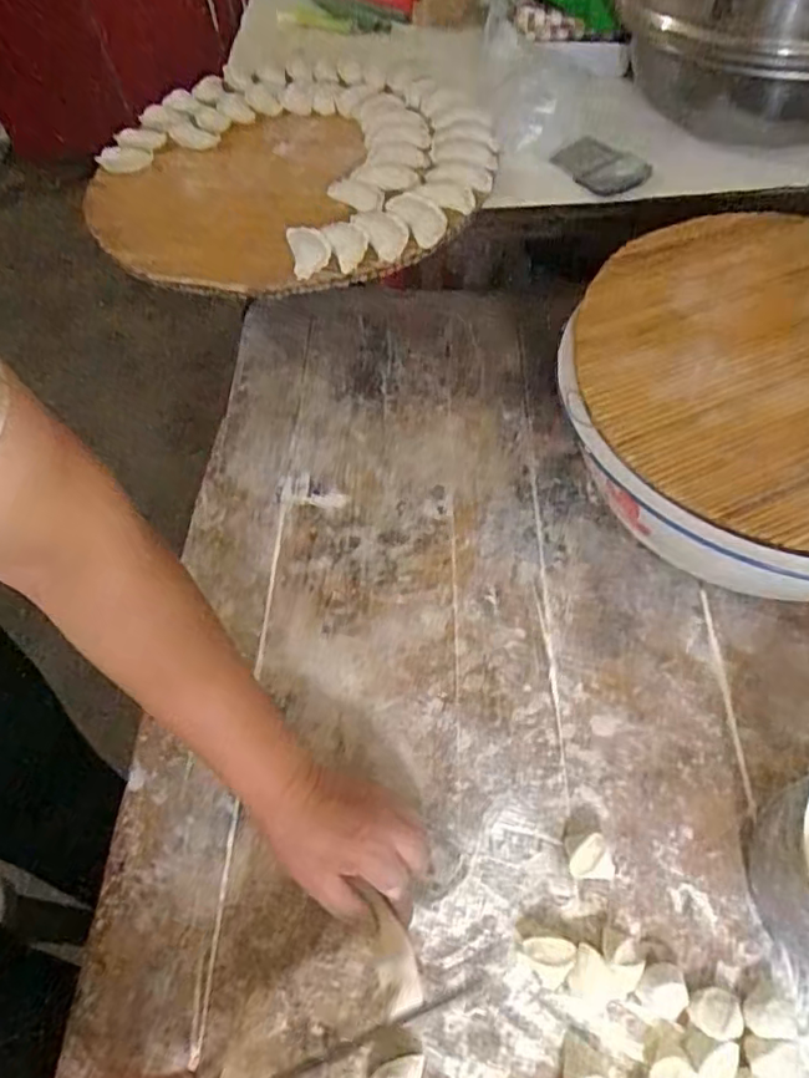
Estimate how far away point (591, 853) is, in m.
0.48
